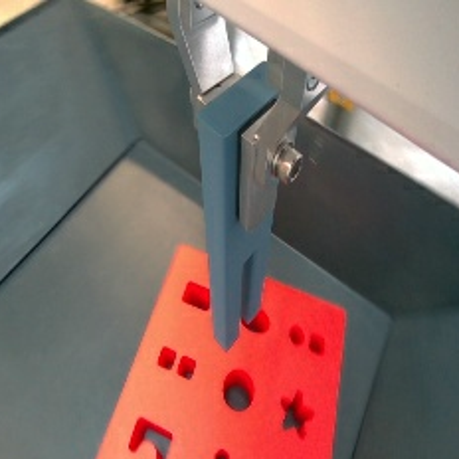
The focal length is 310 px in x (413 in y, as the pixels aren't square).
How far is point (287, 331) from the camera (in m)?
0.378
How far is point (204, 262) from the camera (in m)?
0.415
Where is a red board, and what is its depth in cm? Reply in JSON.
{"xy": [198, 422], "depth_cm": 33.2}
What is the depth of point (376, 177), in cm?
37.2
